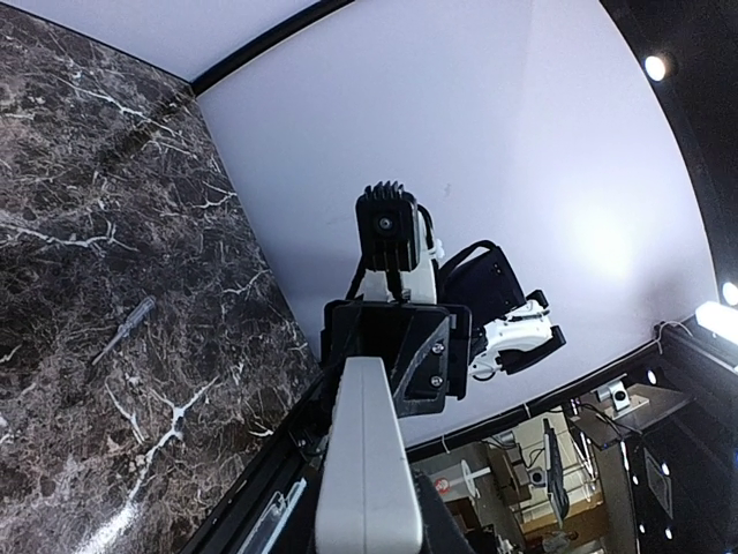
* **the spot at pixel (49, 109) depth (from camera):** 35.5cm.
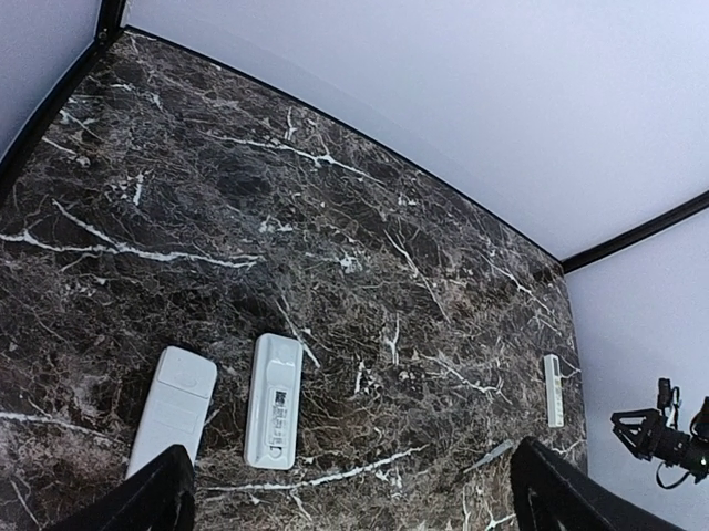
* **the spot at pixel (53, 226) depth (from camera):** 28.7cm.
